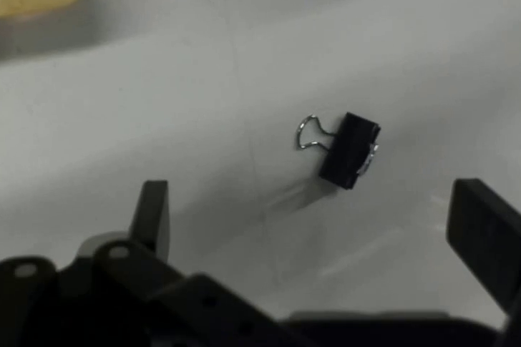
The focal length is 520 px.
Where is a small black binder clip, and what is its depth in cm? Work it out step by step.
Position in the image: (351, 152)
Edge pixels: (298, 127), (371, 161)
Span in pixels = sqrt((371 - 298)**2 + (161 - 127)**2) = 81 px
Physical span ~ 3.7 cm
Depth = focal length * physical span / span in pixels = 520 * 3.7 / 81 = 23.8 cm
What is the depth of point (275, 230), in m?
0.24
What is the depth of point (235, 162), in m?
0.22
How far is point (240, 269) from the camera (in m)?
0.24
